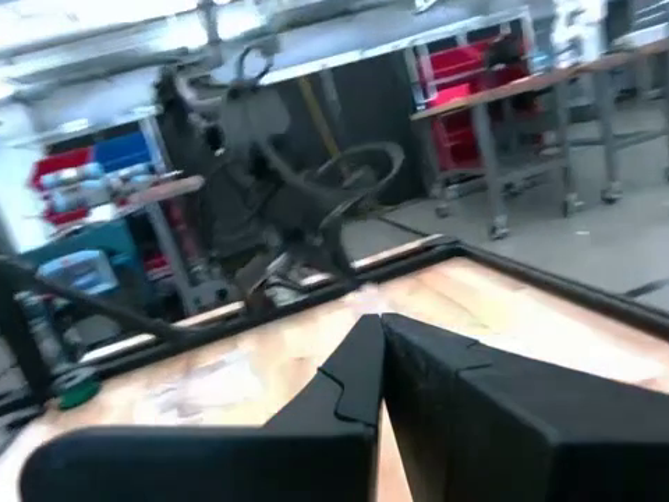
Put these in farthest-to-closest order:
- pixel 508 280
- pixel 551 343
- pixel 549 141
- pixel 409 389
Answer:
pixel 549 141
pixel 508 280
pixel 551 343
pixel 409 389

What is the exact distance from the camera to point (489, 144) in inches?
123.00

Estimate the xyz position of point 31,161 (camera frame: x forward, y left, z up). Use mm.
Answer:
(3838, 2586, 767)

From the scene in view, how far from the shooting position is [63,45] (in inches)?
156.72

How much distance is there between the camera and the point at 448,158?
4407 mm

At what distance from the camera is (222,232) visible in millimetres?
693

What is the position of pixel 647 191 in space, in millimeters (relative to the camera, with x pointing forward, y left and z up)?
(3147, -2199, 417)

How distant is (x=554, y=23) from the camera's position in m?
3.145

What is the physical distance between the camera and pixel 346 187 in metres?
0.481

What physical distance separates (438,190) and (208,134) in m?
4.232

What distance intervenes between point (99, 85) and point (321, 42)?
2054 mm

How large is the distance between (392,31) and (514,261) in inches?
164.25

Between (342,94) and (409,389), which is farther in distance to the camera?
(342,94)

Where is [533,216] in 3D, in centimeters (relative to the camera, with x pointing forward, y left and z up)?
(335.7, -148.0, 25.4)

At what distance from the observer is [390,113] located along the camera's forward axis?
4442mm

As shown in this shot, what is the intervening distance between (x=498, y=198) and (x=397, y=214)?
1639 mm

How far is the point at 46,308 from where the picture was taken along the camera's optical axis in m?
2.570

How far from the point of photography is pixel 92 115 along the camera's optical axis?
4.091 m

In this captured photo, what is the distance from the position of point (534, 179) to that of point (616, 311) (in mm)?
4000

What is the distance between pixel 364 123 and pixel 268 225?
4130 millimetres

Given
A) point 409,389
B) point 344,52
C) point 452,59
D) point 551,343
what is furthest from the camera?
point 344,52

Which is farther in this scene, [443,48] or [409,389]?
[443,48]

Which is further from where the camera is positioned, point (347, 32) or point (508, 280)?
point (347, 32)
